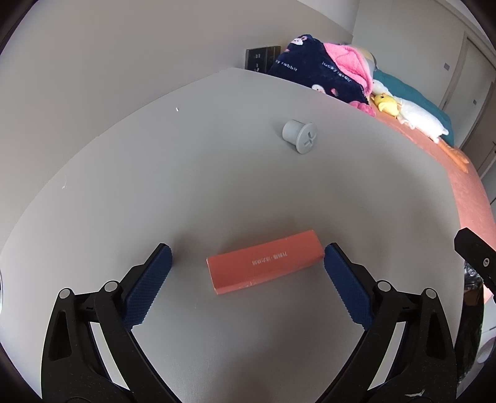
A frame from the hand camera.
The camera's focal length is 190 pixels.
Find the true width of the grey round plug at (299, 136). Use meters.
0.033 m
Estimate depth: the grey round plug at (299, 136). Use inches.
6.4 in
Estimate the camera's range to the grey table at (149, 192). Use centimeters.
14.2 cm
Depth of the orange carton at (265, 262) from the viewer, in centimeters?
9.7 cm
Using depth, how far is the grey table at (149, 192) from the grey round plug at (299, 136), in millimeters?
138 mm
